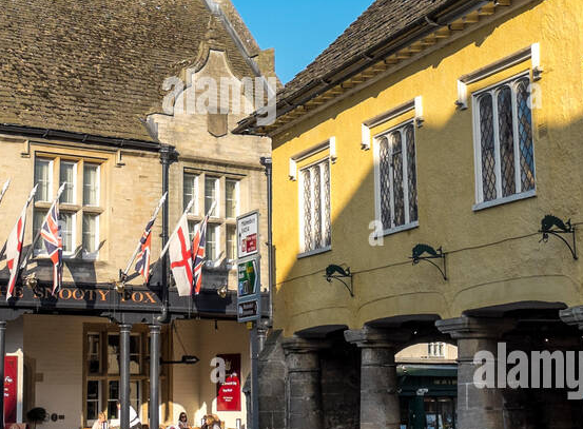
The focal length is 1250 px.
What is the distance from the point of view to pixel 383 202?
63.5 feet

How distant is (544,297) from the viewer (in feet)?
49.0

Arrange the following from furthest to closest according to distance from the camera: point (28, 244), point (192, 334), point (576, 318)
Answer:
point (192, 334), point (28, 244), point (576, 318)

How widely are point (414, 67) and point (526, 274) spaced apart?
4198mm

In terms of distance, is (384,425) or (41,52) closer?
(384,425)

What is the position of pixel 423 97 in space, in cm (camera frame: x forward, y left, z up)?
(1793, -188, 168)

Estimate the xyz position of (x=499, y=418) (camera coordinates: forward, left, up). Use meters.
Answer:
(16.67, -2.70, -2.66)

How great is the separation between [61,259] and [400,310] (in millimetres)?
13580

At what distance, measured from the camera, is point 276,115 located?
74.2 feet

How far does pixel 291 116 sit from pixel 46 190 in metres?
10.5

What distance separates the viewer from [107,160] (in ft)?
105

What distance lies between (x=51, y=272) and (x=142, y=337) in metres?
4.87

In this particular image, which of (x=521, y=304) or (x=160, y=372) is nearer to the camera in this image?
(x=521, y=304)

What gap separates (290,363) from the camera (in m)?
21.9

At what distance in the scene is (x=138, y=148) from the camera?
3246cm

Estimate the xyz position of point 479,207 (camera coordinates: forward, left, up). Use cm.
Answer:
(1633, -242, 10)

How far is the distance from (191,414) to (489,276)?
67.1 feet

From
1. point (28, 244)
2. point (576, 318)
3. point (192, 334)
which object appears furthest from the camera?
point (192, 334)

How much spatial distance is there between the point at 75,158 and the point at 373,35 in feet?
43.5

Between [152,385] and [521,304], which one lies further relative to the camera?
[152,385]

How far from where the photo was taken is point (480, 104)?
1676 cm

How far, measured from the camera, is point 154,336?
31223mm

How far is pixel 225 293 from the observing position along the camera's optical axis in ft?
108
